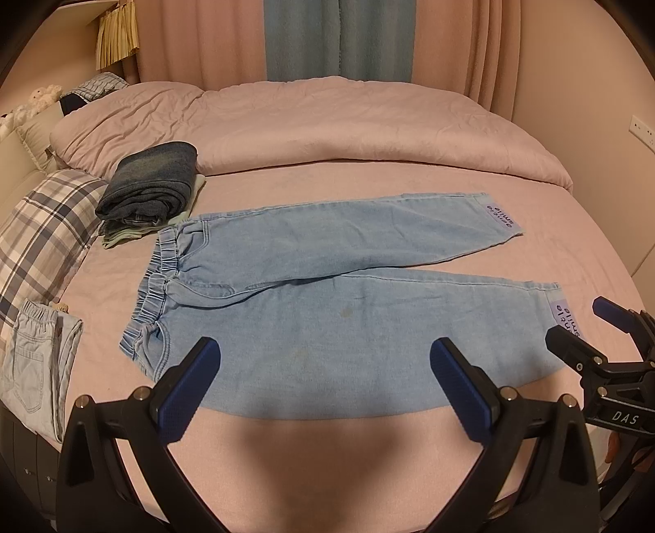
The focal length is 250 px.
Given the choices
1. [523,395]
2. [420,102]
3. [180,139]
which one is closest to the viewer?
[523,395]

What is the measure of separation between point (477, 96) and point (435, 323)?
5.138ft

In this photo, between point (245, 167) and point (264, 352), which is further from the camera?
point (245, 167)

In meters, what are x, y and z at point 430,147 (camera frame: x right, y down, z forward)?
(0.248, -0.301, 0.527)

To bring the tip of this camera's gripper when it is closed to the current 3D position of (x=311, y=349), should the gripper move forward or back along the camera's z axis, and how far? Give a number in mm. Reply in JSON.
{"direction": "forward", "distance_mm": 133}

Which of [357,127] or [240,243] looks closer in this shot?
[240,243]

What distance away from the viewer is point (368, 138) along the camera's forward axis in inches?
20.64

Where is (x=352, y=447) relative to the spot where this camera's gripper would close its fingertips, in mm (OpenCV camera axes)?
(22, 130, 63)

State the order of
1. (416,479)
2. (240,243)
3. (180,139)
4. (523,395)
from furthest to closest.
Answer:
(180,139), (240,243), (523,395), (416,479)

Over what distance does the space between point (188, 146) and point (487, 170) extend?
76.7 cm

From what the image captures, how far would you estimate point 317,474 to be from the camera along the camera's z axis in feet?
0.575

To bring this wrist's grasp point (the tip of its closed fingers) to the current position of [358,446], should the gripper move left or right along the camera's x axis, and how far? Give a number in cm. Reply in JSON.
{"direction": "right", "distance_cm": 2.8}

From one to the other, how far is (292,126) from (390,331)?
1.713 feet

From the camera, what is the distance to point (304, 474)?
6.90 inches

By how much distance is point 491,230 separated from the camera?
0.388 metres

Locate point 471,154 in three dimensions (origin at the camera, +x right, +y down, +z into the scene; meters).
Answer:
(0.370, -0.301, 0.528)

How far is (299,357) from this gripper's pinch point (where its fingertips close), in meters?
0.143

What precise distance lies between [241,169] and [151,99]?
2.151 feet

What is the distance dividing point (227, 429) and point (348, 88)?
3.729 ft

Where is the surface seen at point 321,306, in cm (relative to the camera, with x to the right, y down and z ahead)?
(-0.9, 4.2, 30.0)

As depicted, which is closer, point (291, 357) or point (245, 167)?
point (291, 357)

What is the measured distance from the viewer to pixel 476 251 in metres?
0.358

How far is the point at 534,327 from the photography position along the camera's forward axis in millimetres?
256

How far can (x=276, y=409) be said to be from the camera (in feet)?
0.719

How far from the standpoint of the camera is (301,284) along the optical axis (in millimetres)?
322

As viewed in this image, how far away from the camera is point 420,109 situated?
2.313 ft

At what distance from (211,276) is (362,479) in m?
0.310
